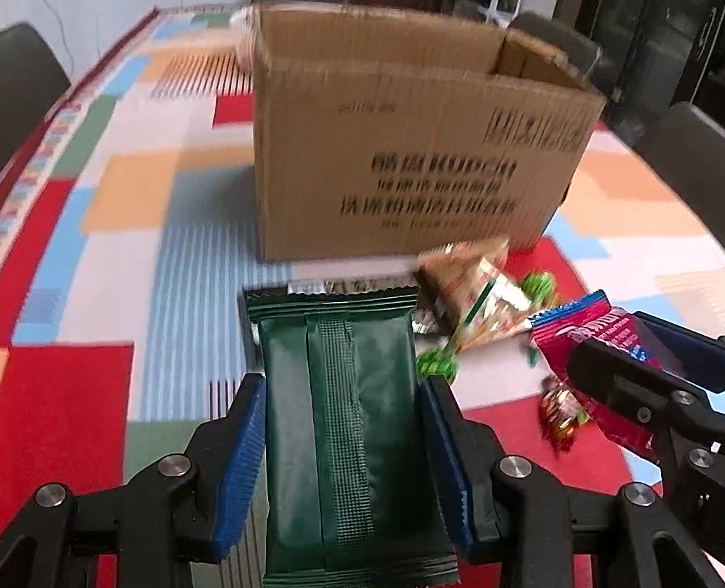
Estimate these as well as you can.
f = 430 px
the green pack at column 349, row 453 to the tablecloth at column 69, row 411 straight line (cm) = 19.2
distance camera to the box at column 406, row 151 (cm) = 24.6
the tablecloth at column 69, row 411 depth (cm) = 20.1
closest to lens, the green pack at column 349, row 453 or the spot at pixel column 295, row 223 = green pack at column 349, row 453
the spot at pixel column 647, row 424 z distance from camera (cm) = 9.9
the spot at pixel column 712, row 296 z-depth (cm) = 35.4
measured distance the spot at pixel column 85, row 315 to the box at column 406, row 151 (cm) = 23.4
